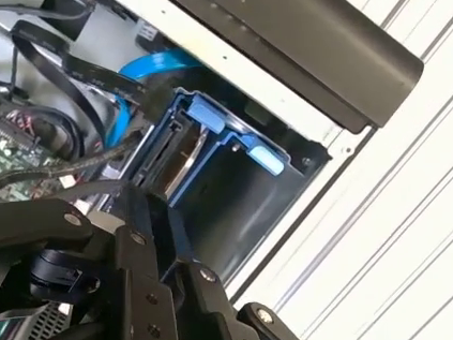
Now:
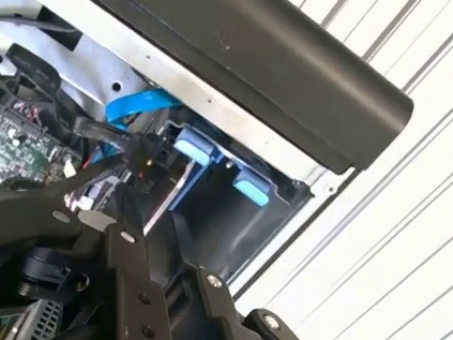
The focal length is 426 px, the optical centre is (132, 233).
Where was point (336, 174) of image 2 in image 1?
[353, 133]
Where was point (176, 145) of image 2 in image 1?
[189, 112]
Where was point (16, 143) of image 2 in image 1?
[7, 153]
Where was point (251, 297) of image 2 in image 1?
hidden
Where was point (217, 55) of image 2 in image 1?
[233, 9]
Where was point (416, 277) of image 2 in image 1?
[414, 289]
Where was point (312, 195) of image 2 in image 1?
[329, 158]
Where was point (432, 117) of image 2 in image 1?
[417, 125]
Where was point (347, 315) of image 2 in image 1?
[349, 334]
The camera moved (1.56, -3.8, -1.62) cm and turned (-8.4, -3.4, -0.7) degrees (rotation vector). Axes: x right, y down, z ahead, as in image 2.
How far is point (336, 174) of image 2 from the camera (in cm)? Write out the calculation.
In image 1: (353, 133)
Lens distortion: small
With the camera's turn undone = (353, 133) rotated by (8.4, 3.4, 0.7) degrees = (400, 63)
Disparity in y = 63 - 174 = -111 px
Pixels from centre = 63 - 233 = -170 px
Depth = (focal length * move down - pixels from centre * move ahead) / disparity = (426 * (-3.8) - (-170) * (-1.62)) / (-111) = (-1618.8 - 275.4) / (-111) = -1894.2 / (-111) = 17.1 cm
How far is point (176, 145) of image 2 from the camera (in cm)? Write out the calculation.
In image 1: (189, 112)
Lens distortion: small
With the camera's turn undone = (189, 112) rotated by (8.4, 3.4, 0.7) degrees = (221, 40)
Disparity in y = 40 - 145 = -105 px
Pixels from centre = 40 - 233 = -193 px
Depth = (focal length * move down - pixels from centre * move ahead) / disparity = (426 * (-3.8) - (-193) * (-1.62)) / (-105) = (-1618.8 - 312.66) / (-105) = -1931.46 / (-105) = 18.4 cm
